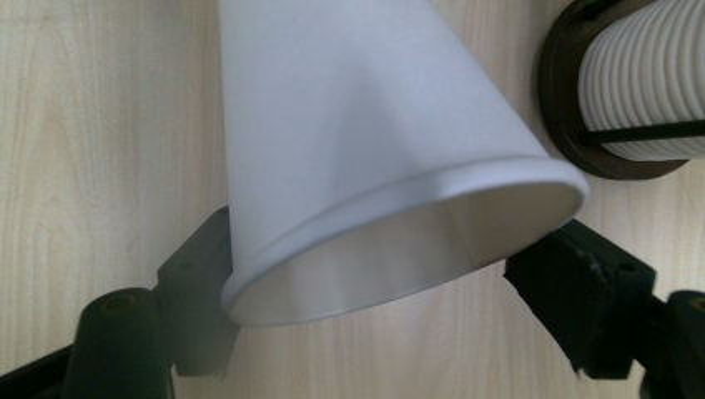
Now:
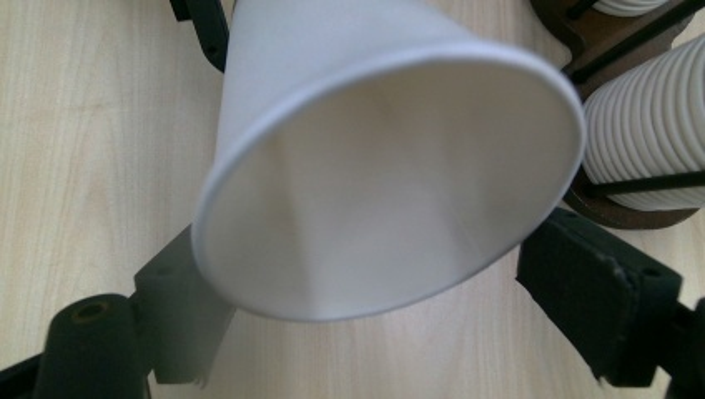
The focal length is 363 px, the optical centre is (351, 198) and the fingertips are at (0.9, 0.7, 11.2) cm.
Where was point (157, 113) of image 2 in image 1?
[118, 31]
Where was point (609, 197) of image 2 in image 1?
[603, 145]
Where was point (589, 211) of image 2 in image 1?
[581, 160]
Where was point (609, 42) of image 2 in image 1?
out of view
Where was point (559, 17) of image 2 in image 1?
out of view
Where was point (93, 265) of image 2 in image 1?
[57, 201]
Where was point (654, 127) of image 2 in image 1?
[665, 71]
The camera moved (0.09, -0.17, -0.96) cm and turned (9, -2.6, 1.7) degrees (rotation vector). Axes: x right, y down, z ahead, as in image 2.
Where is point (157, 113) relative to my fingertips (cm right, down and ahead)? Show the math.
Same point in image 1: (118, 31)
Lens distortion: small
Without the rotation = (118, 31) rotated by (-9, 2.6, -1.7) degrees = (149, 105)
Shift in x = 149 - 157 = -8 px, too small to triangulate
Depth ≈ 18.8 cm
Right of the camera ≈ -10.2 cm
Down from the camera ≈ -4.4 cm
Offset = (right, down, depth) - fingertips = (-10.2, -4.4, 18.8) - (0.9, 0.7, 11.2) = (-11.1, -5.1, 7.6) cm
Between the fingers? no
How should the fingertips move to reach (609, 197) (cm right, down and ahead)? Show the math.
Same point in image 1: (603, 145)
Lens distortion: small
Without the rotation = (603, 145) rotated by (-9, 2.6, -1.7) degrees = (624, 194)
Shift in x = 624 - 609 = 15 px
Pixels from centre = 624 - 351 = 273 px
Depth = (focal length * move right - pixels from centre * move ahead) / shift = (363 * 0.09 - 273 * (-0.96)) / 15 = (32.67 - (-262.08)) / 15 = 294.75 / 15 = 19.6 cm
Right of the camera = (x - centre x) * depth / focal length = (609 - 351) * 19.6 / 363 = 13.9 cm
Down from the camera = (y - centre y) * depth / focal length = (197 - 198) * 19.6 / 363 = -0.1 cm
Offset = (right, down, depth) - fingertips = (13.9, -0.1, 19.6) - (0.9, 0.7, 11.2) = (13.0, -0.8, 8.4) cm
Between the fingers? no
